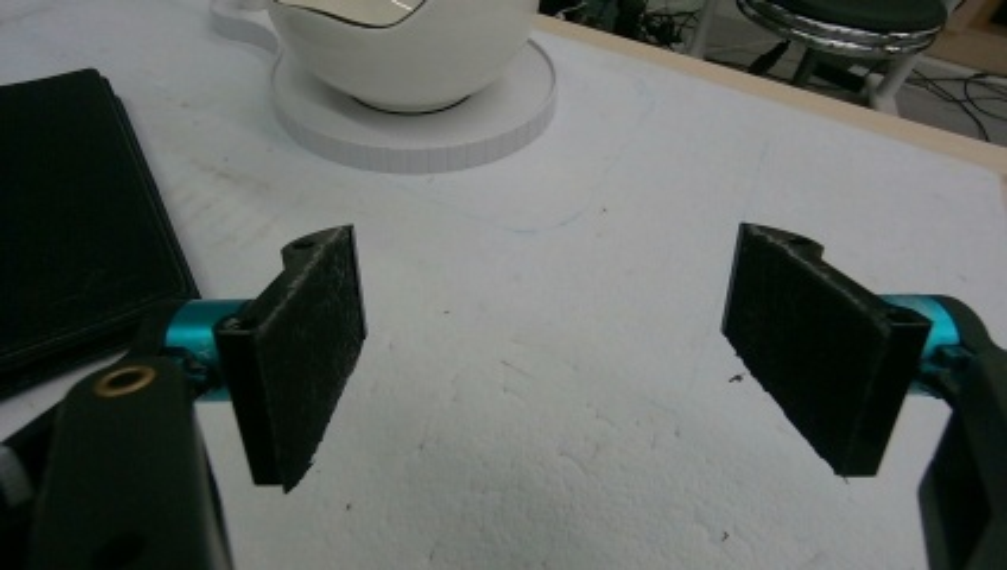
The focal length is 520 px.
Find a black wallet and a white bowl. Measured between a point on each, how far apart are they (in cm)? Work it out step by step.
Black wallet: pixel (93, 260), depth ≈ 19.2 cm
White bowl: pixel (407, 53), depth ≈ 22.3 cm
Gap in the image plane ≈ 14.4 cm
Depth gap = 22.3 − 19.2 = 3.1 cm
Straight-line distance = √(gap in the image plane² + depth gap²) = √(14.4² + 3.1²) = 14.7 cm
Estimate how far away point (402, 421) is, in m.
0.174
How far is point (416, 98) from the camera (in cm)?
25.1
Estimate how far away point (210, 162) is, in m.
0.258
